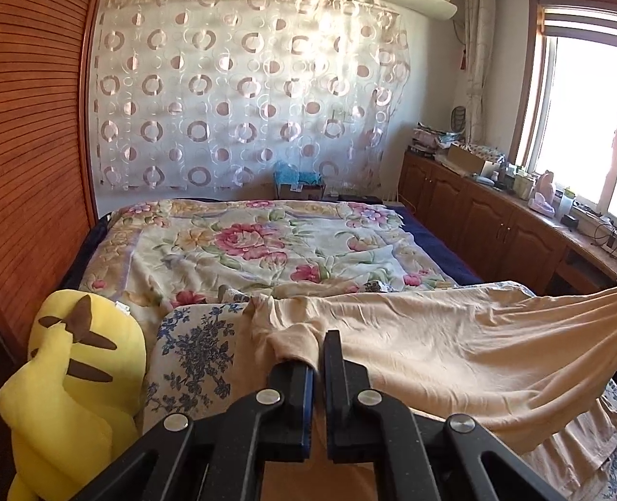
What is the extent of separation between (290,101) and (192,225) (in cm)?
116.5

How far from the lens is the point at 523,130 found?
5.015 feet

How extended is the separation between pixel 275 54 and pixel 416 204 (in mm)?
1475

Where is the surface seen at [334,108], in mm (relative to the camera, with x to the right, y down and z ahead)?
(174, -987, 1899)

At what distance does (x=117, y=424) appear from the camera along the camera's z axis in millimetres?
305

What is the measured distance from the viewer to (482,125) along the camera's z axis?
72.43 inches

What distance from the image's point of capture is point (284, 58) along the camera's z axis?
164.8 centimetres

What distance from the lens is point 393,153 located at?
2.18 m

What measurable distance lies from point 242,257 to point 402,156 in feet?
5.76

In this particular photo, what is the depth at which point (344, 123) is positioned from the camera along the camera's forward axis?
196.5cm

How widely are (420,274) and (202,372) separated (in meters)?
0.89

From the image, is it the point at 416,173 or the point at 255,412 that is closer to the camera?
the point at 255,412

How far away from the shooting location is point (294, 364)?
0.10 meters

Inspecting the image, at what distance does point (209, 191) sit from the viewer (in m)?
1.93

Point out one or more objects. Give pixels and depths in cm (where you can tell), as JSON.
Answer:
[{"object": "bed", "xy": [279, 241], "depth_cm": 110.9}, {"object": "peach garment", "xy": [448, 343]}]

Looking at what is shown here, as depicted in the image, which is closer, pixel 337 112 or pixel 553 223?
pixel 553 223

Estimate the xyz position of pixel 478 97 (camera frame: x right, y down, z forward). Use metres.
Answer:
(1.239, -1.161, 1.740)

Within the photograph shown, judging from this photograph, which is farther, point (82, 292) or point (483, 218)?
point (483, 218)
